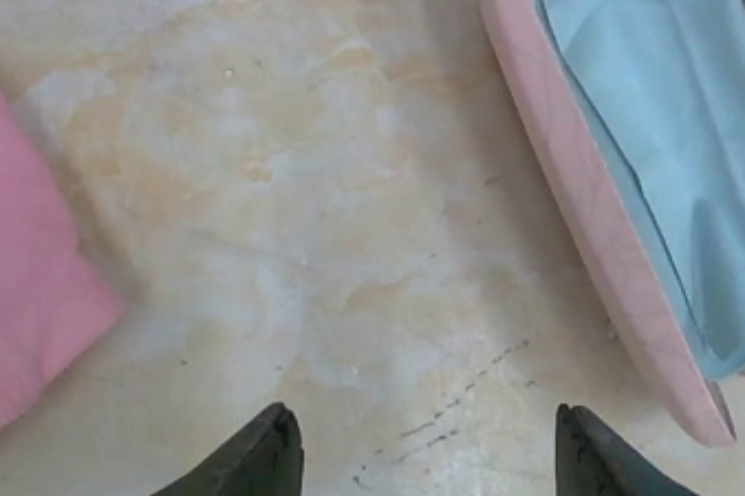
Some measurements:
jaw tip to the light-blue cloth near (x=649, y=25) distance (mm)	176
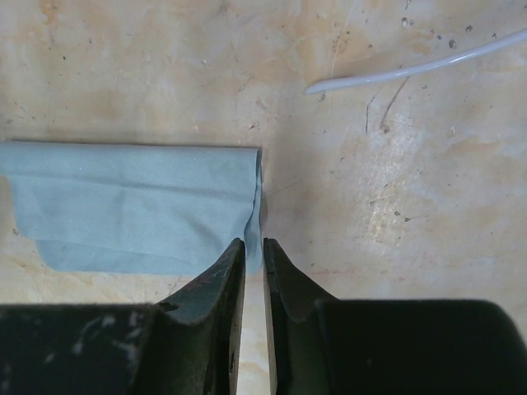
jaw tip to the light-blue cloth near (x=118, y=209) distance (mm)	79
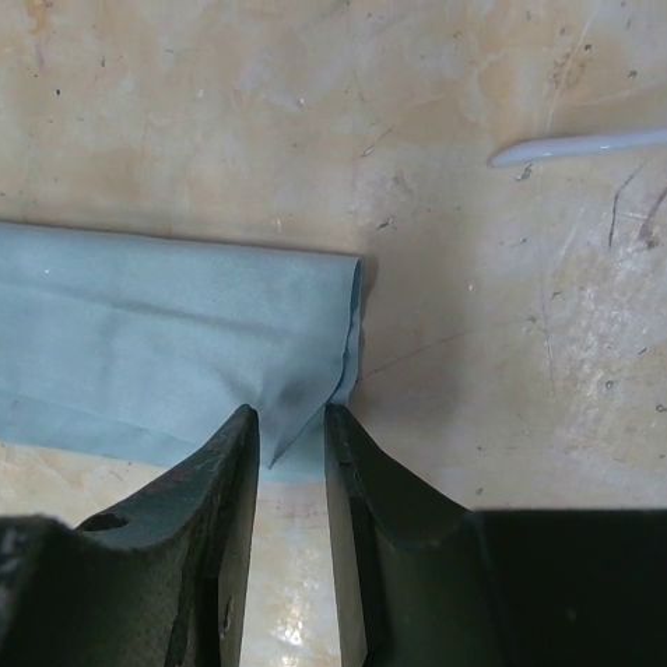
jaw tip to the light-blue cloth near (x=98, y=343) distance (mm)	66
